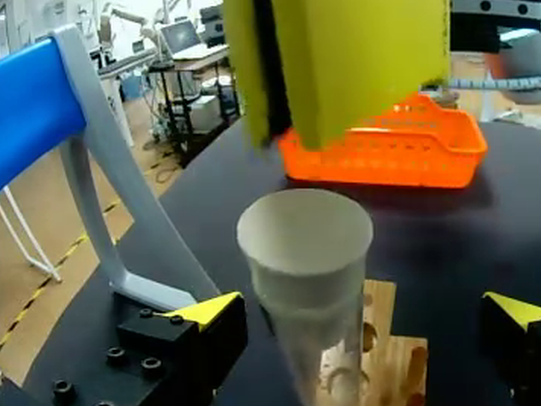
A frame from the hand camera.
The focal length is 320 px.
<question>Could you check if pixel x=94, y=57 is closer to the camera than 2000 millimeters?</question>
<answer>no</answer>
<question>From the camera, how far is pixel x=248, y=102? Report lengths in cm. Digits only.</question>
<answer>7.9</answer>
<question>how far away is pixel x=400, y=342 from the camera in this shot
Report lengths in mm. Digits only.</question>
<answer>226</answer>
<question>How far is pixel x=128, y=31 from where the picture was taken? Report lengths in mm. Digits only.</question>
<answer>4265</answer>
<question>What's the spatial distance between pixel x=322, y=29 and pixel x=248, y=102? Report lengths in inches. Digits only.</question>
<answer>1.0</answer>
